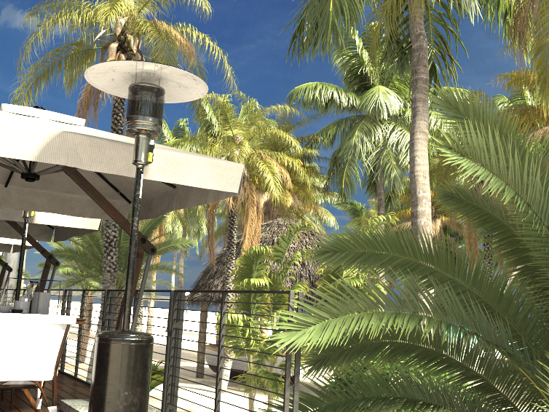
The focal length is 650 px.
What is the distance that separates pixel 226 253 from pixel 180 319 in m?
18.8

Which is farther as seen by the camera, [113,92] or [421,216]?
[421,216]

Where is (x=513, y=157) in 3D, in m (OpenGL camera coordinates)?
(1.72, 0.35, -4.60)

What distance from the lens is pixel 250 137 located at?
2180 centimetres

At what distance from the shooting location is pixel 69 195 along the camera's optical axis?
625cm

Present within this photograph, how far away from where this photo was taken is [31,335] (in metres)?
3.72

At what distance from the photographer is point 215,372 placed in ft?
87.0

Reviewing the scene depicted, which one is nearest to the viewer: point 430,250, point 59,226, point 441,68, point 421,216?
point 430,250

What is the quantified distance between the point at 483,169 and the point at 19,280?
4.72 meters

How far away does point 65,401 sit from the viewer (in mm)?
5074

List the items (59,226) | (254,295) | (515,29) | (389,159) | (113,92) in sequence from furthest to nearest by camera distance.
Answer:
(389,159), (254,295), (59,226), (515,29), (113,92)

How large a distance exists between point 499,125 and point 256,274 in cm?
915

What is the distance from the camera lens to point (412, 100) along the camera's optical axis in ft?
40.0

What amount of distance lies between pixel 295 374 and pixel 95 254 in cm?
1731

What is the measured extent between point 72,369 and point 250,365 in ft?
47.1

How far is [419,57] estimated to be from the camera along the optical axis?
40.4ft

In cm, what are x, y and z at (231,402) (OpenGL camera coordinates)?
(-127, -579, -1904)

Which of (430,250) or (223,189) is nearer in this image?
(223,189)

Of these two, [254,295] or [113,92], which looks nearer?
[113,92]

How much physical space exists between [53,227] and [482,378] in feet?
21.8

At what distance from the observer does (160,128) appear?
369 cm

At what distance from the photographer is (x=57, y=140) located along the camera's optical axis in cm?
388

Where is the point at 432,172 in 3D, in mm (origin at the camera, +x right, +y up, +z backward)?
(5059, 1087, -20610)
